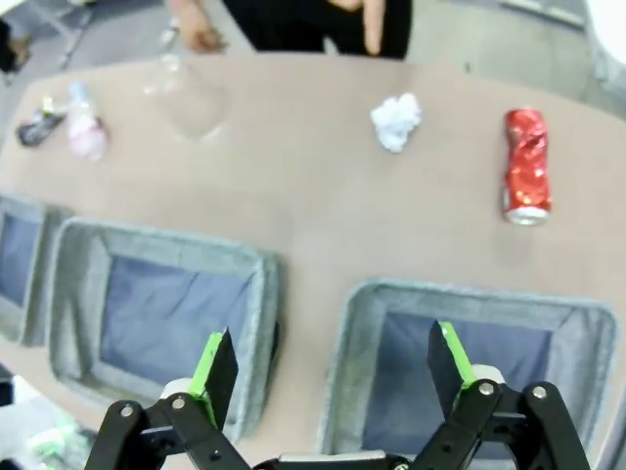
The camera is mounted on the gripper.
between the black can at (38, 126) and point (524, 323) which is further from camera the black can at (38, 126)
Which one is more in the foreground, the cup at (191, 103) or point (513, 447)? point (513, 447)
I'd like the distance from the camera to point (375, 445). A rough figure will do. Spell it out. thirty-five centimetres
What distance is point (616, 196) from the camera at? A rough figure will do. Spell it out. thirty-four centimetres
